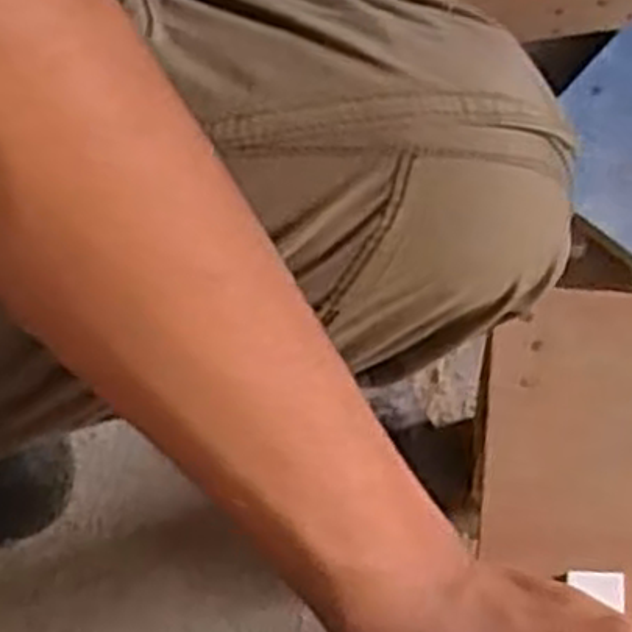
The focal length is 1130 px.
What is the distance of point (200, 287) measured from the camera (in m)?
0.289

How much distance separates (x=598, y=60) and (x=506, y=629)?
1.392 ft

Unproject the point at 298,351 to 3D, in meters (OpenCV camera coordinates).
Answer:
(-0.005, 0.010, 0.317)

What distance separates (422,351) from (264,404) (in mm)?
116

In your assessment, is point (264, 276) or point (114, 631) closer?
point (264, 276)

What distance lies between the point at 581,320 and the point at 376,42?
0.129 m

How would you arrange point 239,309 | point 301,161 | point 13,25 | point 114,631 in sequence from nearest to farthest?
point 13,25
point 239,309
point 301,161
point 114,631

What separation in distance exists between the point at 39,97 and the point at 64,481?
1.319ft

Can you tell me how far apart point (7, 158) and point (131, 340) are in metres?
0.055

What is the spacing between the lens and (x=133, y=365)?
0.294m

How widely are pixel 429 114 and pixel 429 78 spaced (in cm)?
1.3

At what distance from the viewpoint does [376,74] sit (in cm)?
37.2

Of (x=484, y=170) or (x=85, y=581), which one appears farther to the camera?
(x=85, y=581)

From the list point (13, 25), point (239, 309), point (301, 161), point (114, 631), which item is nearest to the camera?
point (13, 25)

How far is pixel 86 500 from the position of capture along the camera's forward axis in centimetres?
64.2

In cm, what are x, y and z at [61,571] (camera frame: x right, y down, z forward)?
(-14.1, 14.2, 63.1)

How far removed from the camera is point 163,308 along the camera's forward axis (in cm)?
28.7

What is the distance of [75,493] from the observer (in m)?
0.641

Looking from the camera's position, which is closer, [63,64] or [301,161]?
[63,64]

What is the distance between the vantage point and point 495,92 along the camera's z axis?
0.378 metres

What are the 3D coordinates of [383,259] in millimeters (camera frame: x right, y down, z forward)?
(22, -18, 375)

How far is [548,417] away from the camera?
1.362ft

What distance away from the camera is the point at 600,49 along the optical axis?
26.49 inches
